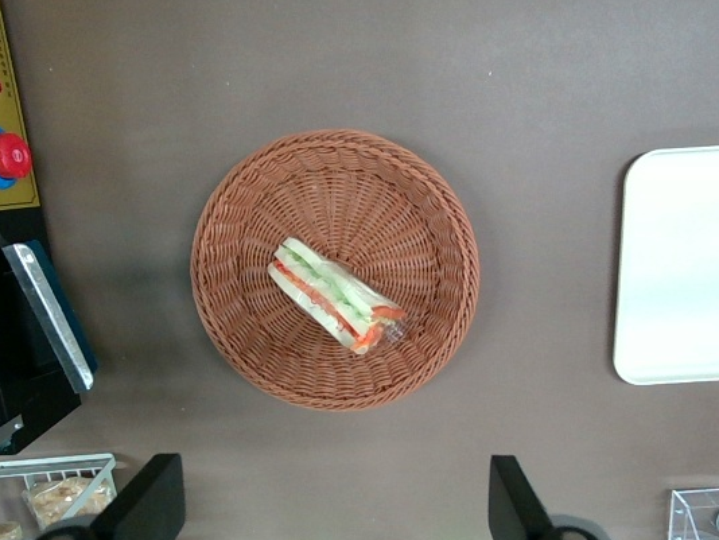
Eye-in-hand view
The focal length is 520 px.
[request] Should I tell someone to clear more table space for the basket seen at (388, 201) than for the sandwich?
[reply] Yes
[request] To describe the basket seen at (388, 201) compared to the sandwich in real life, which word is inaccurate, smaller or bigger?
[reply] Smaller
